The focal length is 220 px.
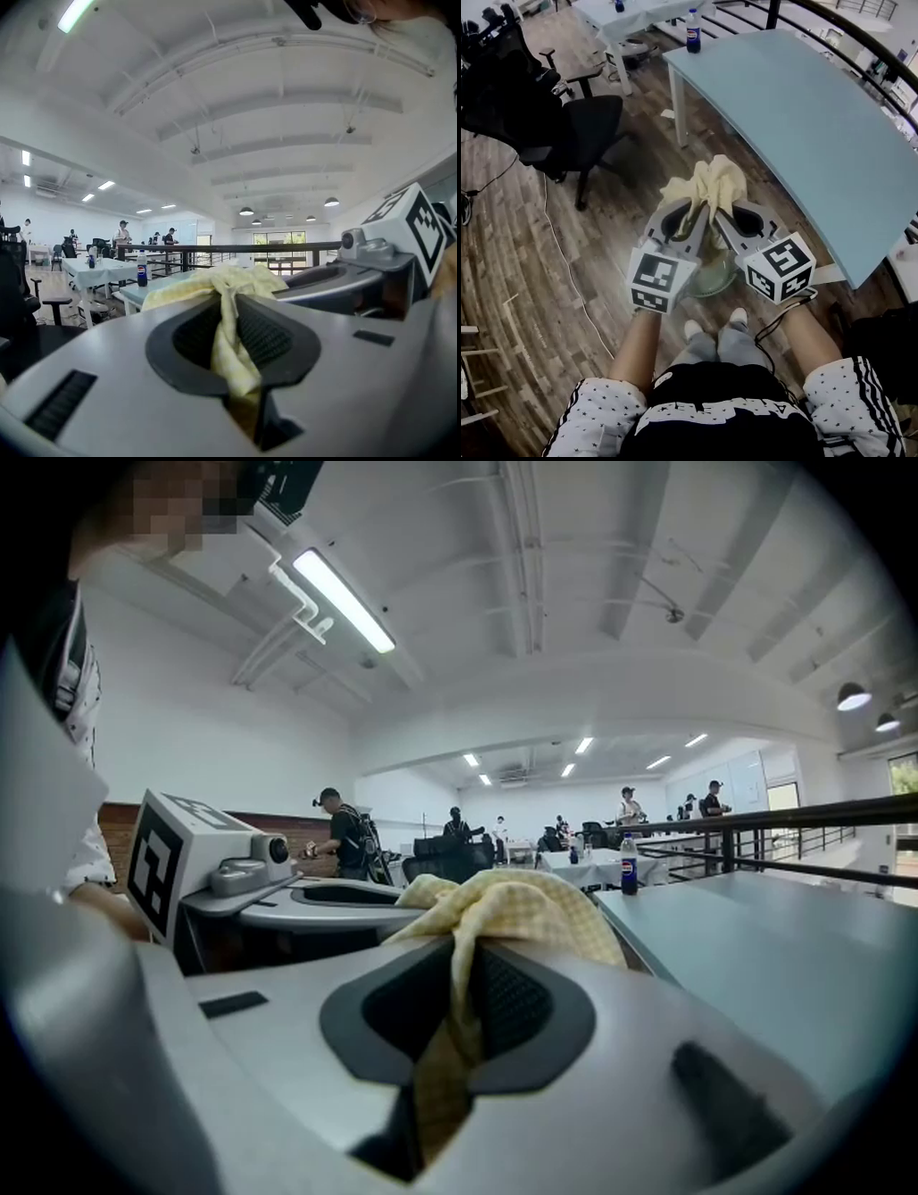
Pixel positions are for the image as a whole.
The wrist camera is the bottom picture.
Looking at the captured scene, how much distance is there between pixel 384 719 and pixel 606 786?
516.6cm

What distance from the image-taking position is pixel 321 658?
181.4cm

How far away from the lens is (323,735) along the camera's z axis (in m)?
2.54

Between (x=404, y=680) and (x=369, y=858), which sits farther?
(x=404, y=680)

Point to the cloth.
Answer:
[505, 904]

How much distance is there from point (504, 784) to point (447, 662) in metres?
3.11

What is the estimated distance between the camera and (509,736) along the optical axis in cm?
248.6

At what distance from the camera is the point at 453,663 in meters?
2.54

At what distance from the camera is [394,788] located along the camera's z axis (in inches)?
163.01

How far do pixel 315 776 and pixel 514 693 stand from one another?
9.181 feet

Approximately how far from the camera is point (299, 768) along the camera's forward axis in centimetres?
220.7

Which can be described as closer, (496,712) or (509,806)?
(496,712)

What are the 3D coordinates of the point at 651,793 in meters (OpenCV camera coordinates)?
(4.899, -0.915, 4.627)

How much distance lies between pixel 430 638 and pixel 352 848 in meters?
2.56

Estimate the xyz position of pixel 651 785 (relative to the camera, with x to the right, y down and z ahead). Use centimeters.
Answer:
(489.6, -110.5, 460.7)

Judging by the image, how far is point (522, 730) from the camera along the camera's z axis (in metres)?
2.45

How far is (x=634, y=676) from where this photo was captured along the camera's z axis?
2.07m
